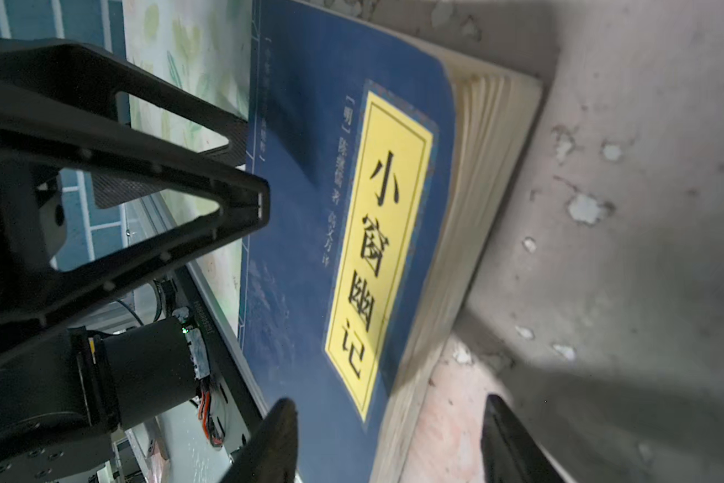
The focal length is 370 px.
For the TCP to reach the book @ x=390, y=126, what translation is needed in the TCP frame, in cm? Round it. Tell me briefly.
Looks like 0cm right, 6cm up and 2cm forward.
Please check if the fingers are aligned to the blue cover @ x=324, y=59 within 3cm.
No
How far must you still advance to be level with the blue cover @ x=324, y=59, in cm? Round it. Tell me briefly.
The blue cover @ x=324, y=59: 5cm.
